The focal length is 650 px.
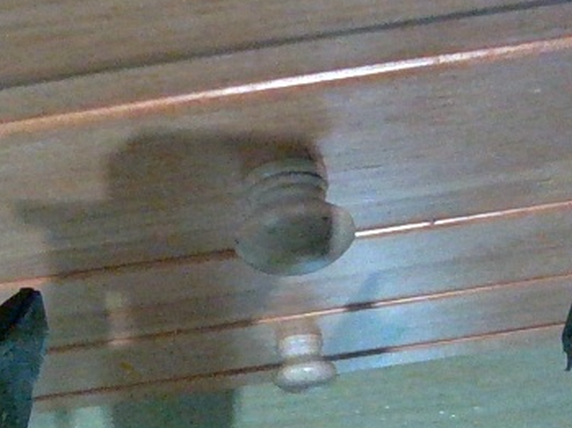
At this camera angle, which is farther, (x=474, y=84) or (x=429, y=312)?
(x=429, y=312)

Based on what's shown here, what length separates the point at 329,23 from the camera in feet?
0.258

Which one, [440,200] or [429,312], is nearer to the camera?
[440,200]

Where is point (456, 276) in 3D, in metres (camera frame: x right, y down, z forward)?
(0.047, 0.017, 0.187)

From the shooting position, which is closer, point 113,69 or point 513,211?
point 113,69

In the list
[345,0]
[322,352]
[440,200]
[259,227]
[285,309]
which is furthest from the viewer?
[322,352]

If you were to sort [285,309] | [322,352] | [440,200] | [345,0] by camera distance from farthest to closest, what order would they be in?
[322,352]
[285,309]
[440,200]
[345,0]

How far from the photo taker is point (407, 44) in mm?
84

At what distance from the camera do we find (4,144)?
0.296 ft

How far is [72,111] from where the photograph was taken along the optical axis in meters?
0.086

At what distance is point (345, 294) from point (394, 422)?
8.02 inches

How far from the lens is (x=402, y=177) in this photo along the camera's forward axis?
0.394ft

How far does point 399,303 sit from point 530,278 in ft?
0.127

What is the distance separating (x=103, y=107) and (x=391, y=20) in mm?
39

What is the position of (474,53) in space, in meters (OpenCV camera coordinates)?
(0.025, -0.021, 0.087)

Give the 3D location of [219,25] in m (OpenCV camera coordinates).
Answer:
(-0.008, -0.022, 0.076)

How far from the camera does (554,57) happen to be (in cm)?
9.1

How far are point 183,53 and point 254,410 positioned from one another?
1.056ft

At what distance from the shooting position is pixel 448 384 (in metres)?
0.377

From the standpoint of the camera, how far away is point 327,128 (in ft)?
0.329

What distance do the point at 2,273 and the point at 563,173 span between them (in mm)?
116

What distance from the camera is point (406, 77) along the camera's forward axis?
0.298 feet

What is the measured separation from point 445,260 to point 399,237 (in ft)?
0.086
